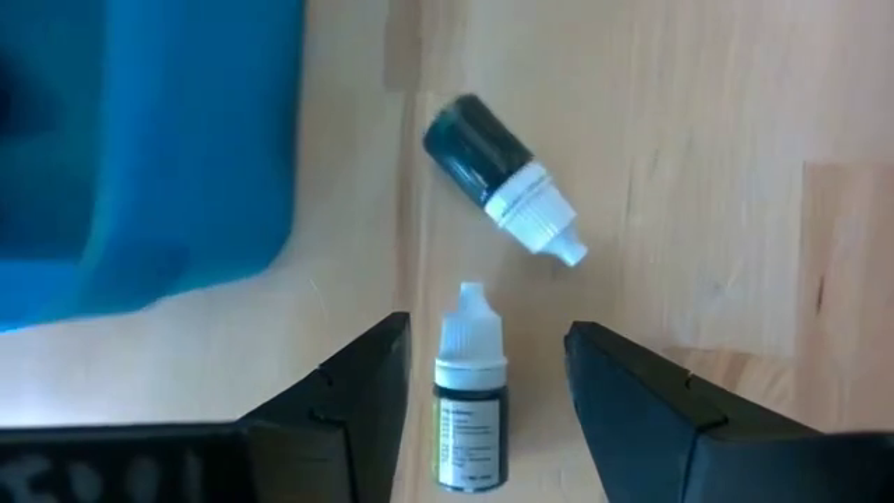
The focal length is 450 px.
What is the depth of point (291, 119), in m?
0.13
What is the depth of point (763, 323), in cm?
12.0
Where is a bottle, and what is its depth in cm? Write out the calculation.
Position in the image: (482, 155)
Opposite edges: (440, 112), (582, 259)
Size in the image = √((582 − 440)² + (259 − 112)²) = 204 px
Real size ≈ 5.3 cm
Depth = focal length × real size / size in the image = 450 × 5.3 / 204 = 11.7 cm
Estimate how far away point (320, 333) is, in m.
0.14
